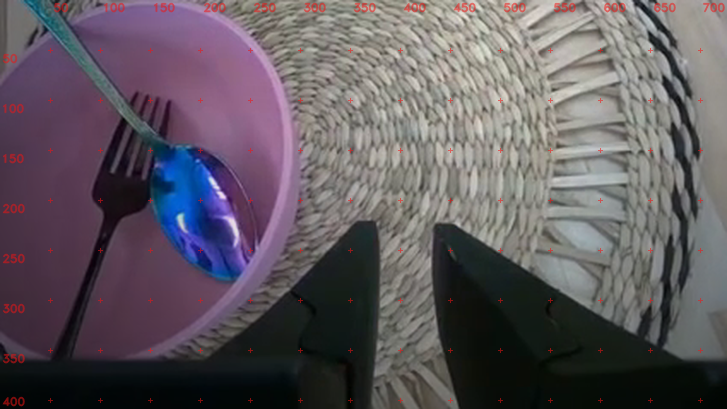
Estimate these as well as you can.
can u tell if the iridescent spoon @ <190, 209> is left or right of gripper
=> left
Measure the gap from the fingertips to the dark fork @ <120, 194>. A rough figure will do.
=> 7 inches
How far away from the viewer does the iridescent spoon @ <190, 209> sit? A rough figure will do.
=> 10 inches
